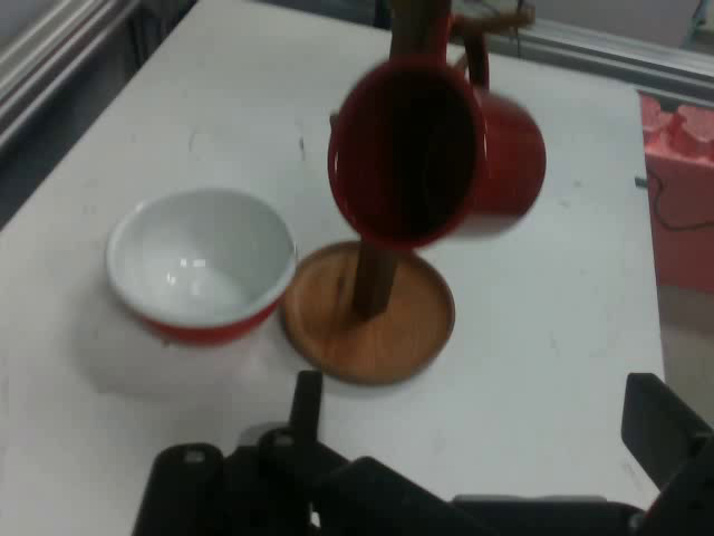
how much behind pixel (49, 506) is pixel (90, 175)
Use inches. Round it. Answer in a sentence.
Measured from the camera, pixel (90, 175) sits behind pixel (49, 506) by 9 inches.
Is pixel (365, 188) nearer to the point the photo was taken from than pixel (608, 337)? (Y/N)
Y.
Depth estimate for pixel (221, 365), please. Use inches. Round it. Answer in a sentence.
Seen from the camera, pixel (221, 365) lies at a depth of 21 inches.
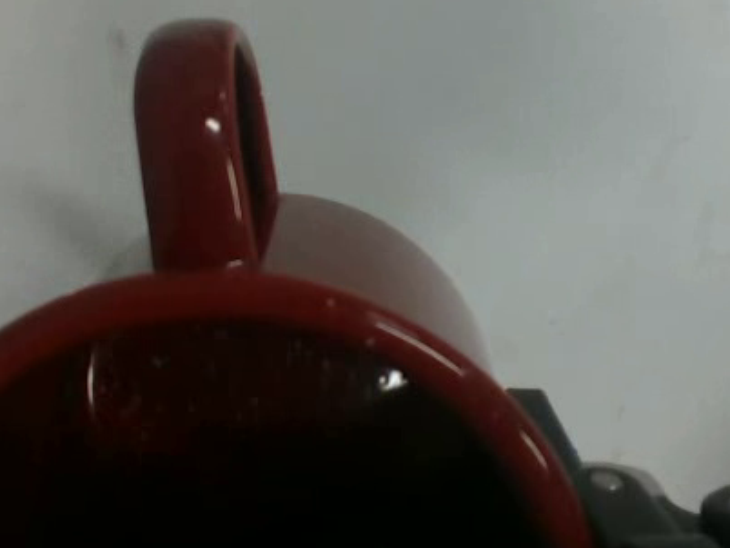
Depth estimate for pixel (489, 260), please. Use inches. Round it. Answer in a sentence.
Seen from the camera, pixel (489, 260) lies at a depth of 11 inches.
